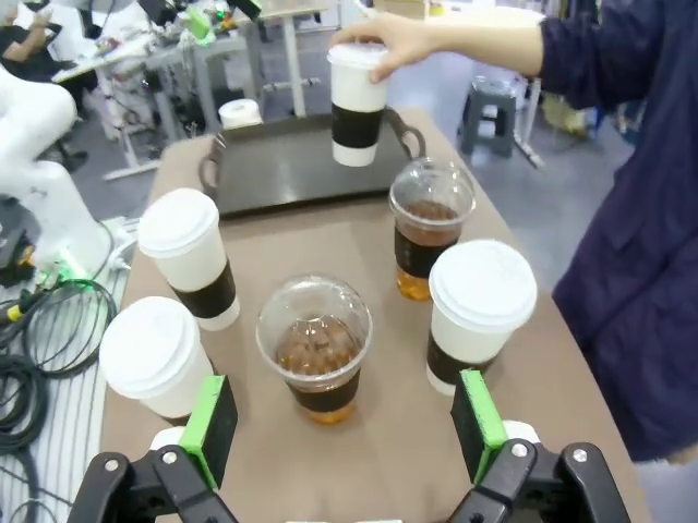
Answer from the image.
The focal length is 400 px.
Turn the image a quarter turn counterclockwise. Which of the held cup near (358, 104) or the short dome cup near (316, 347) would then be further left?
The held cup
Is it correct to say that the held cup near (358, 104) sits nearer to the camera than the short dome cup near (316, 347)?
No
